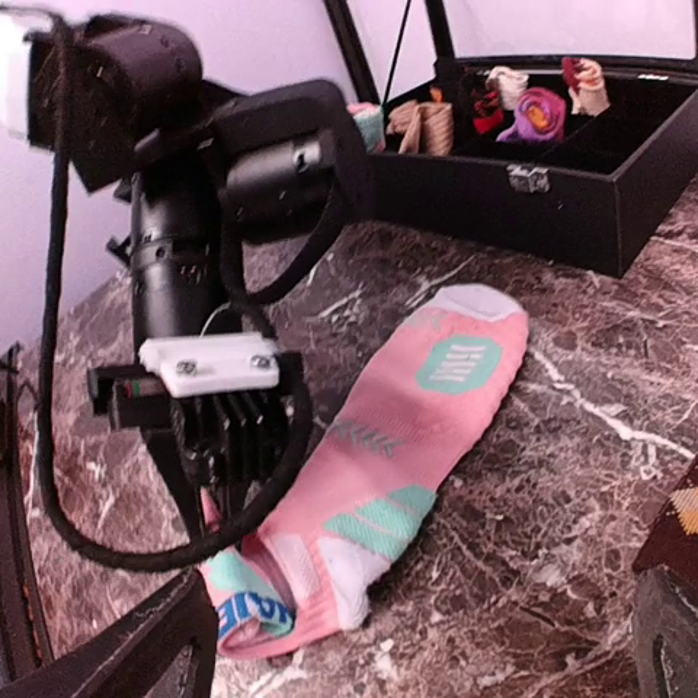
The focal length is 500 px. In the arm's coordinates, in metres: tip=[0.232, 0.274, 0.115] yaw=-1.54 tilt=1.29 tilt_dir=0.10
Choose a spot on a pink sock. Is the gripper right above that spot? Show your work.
Pink sock: pixel (422, 407)
Where the gripper would land: (494, 684)
Offset right in the image ≈ -0.026 m
Offset up in the image ≈ 0.147 m
Image right, in the arm's axes = (cos(yaw), sin(yaw)) = (cos(-1.54), sin(-1.54)) = (0.031, -1.000)
Image up, in the arm's axes = (-sin(yaw), cos(yaw)) = (1.000, 0.031)
Move = offset right * image right + offset up * image up = -0.026 * (0.031, -1.000) + 0.147 * (1.000, 0.031) = (0.146, 0.031) m
Target = tip + move = (0.232, 0.274) + (0.146, 0.031) = (0.378, 0.305) m
Distance to move = sqrt(0.146^2 + 0.031^2) = 0.149 m
Lined up (within 0.02 m)? 0.149 >= 0.02, so no
